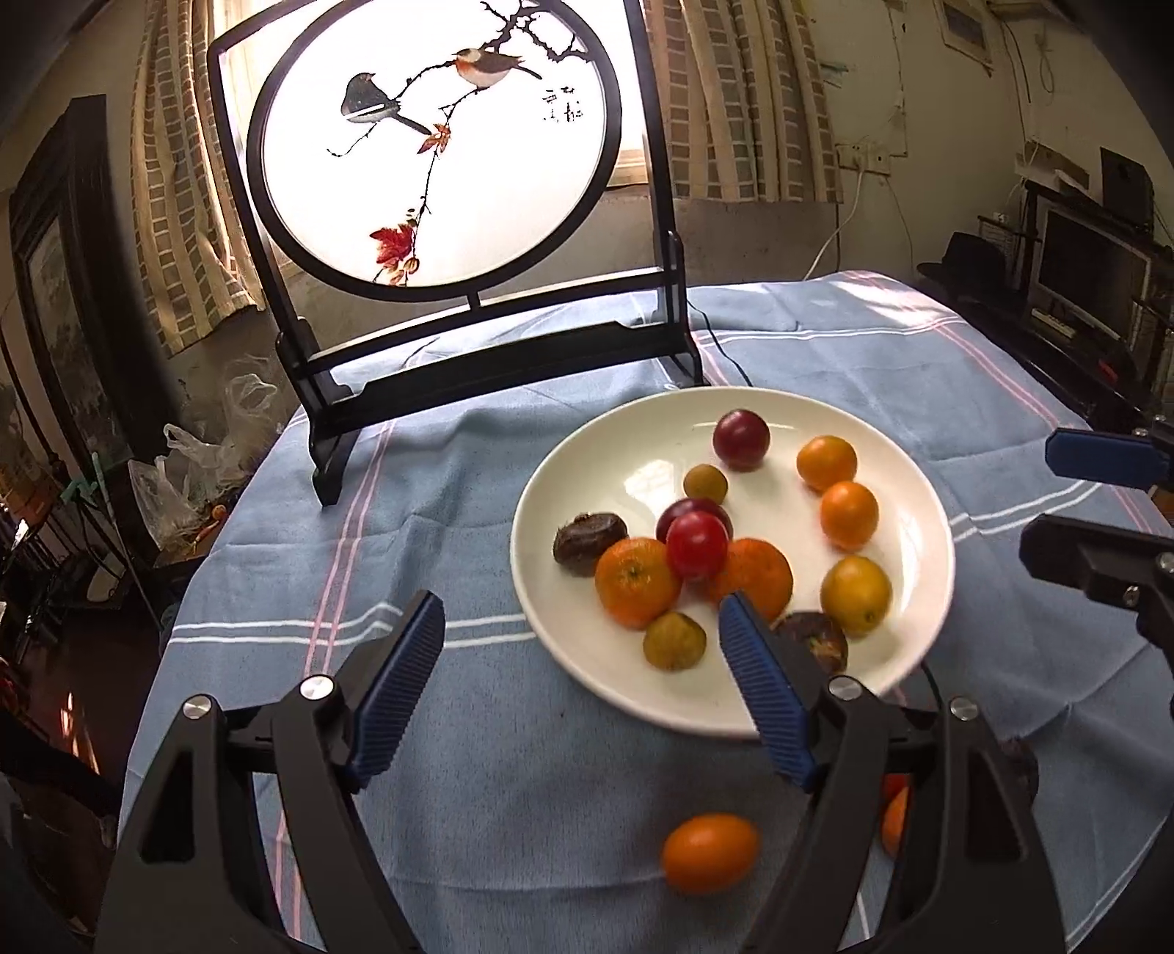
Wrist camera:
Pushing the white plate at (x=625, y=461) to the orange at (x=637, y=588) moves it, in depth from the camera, closer
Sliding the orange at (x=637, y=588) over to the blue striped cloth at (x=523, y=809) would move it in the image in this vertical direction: down.
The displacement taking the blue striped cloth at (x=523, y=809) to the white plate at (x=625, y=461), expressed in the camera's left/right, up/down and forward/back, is 56 millimetres right, 158 millimetres up and 151 millimetres forward.
